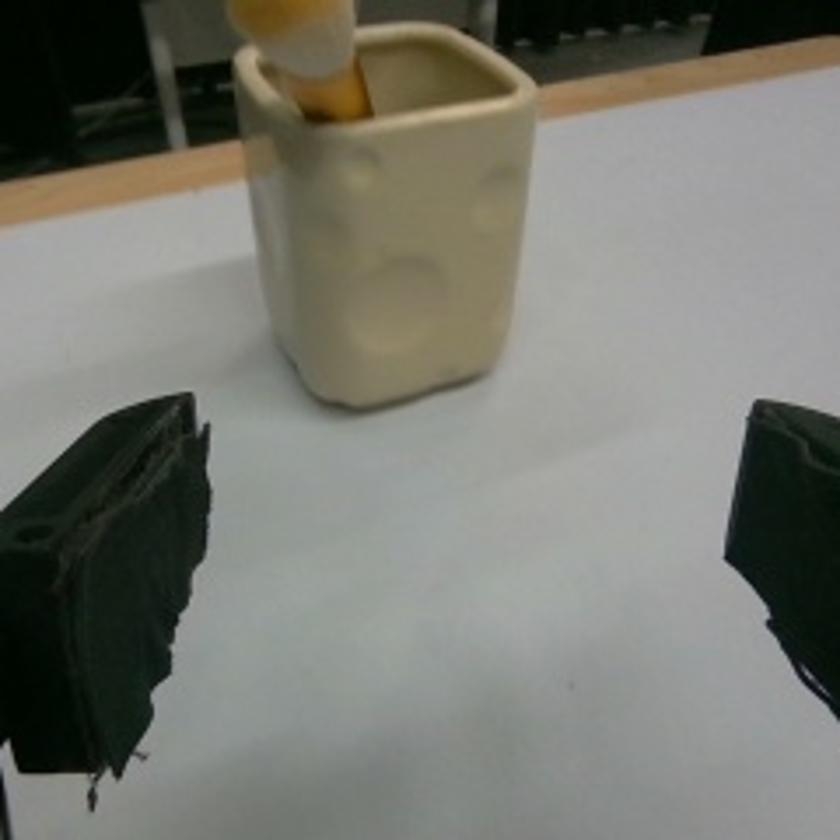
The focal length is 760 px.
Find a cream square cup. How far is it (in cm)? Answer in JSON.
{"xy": [386, 194], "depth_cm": 21.8}
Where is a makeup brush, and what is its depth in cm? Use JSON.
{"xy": [320, 64], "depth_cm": 18.4}
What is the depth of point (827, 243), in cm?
36.9
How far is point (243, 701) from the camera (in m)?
0.200
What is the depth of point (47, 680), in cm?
6.8
